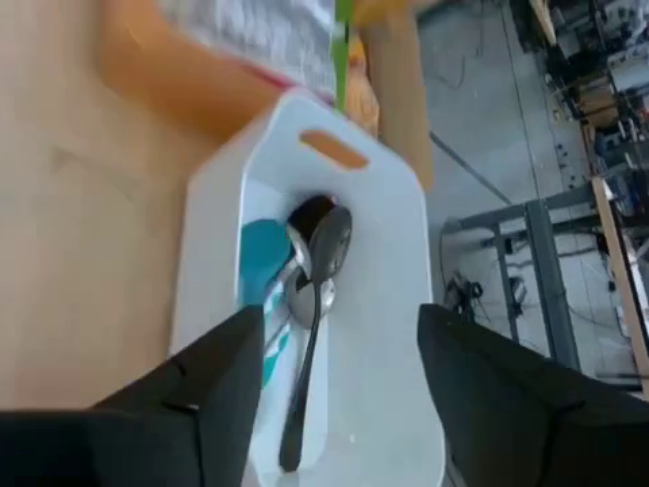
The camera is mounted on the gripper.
Input: remaining gripper advance to the teal spoon at pixel 257,265?
Output: About 11.5cm
Input: What's the left-right separation from the fingertips to the teal spoon at pixel 257,265?
Output: Left 3.2cm
